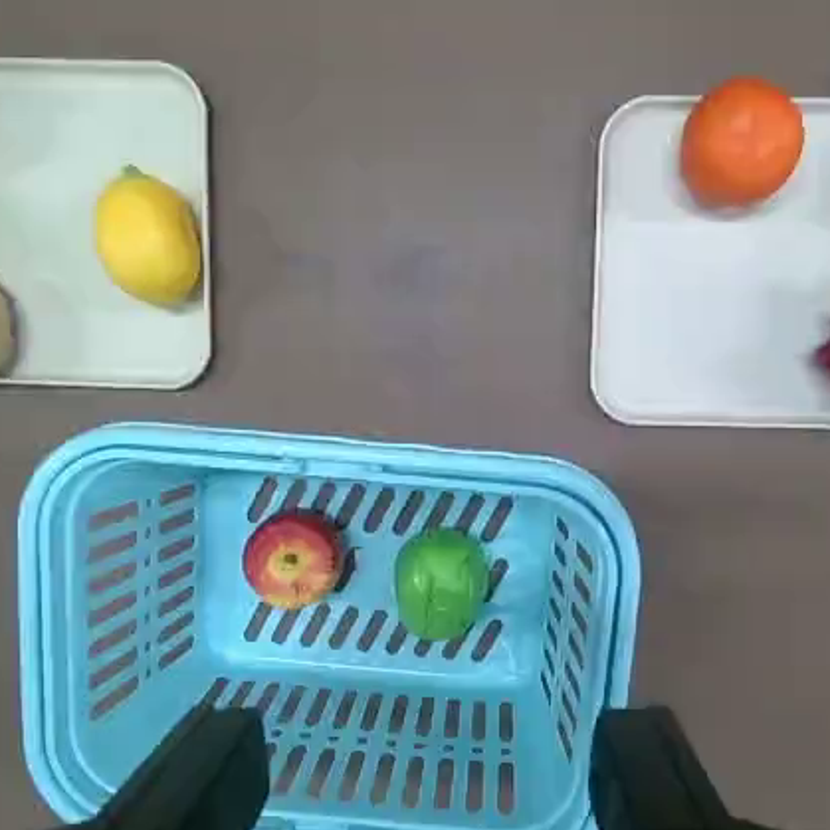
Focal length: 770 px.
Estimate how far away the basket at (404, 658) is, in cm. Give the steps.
Physical size ≈ 32.5 cm
Endpoints: (18, 624), (628, 678)
Apparent size = √((628 - 18)² + (678 - 624)²) = 612 px
Distance from the camera = focal length × physical size / apparent size = 770 × 32.5 / 612 = 40.9 cm
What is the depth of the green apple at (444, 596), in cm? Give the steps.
Physical size ≈ 7.5 cm
Endpoints: (444, 527), (444, 640)
Apparent size = 640 - 527 = 113 px
Distance from the camera = focal length × physical size / apparent size = 770 × 7.5 / 113 = 51.1 cm
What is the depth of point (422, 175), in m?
0.529
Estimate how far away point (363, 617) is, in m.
0.580
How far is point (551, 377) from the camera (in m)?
0.548
